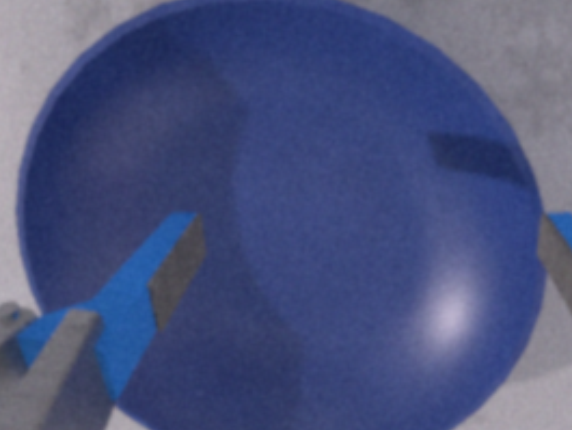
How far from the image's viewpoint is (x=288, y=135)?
0.536 ft

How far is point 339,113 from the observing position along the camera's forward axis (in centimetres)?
15.6

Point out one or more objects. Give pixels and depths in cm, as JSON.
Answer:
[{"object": "bowl", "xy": [307, 225], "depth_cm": 17.5}]

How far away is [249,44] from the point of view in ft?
0.46

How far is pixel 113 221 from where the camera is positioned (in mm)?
177

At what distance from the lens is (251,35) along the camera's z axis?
137mm

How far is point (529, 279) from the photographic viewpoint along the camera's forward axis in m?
0.14
